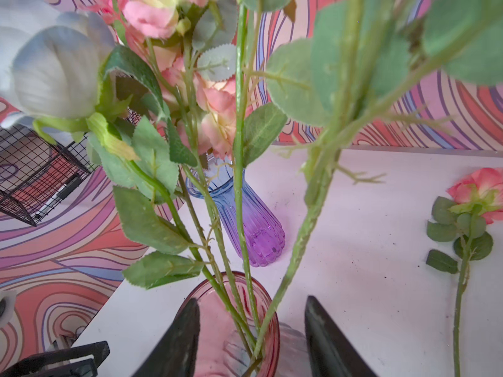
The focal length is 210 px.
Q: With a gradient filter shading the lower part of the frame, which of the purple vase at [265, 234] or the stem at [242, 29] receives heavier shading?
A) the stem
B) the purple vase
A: B) the purple vase
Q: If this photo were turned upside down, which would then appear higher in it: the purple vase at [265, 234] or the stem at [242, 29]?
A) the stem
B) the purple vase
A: B) the purple vase
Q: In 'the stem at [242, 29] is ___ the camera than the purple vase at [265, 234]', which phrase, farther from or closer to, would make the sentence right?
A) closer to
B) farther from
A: A) closer to
